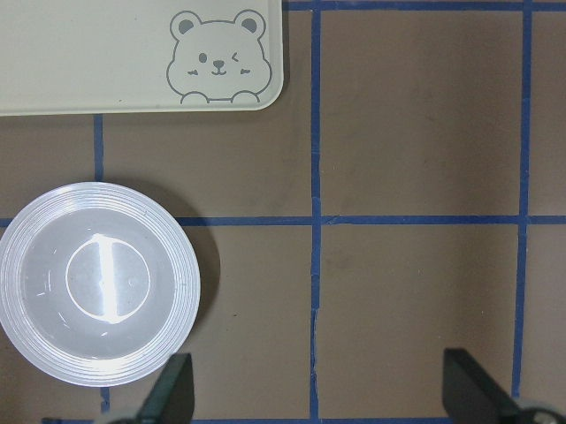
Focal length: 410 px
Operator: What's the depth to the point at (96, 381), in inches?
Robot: That's 17.9 in.
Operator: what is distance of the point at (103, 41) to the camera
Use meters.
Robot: 0.455 m or so.
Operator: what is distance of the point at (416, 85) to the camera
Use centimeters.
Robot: 46.4 cm from the camera.
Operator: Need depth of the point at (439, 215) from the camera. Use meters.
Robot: Around 0.474 m.
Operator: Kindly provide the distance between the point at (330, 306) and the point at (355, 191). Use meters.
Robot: They're about 0.138 m apart.
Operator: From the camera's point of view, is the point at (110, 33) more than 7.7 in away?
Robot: Yes
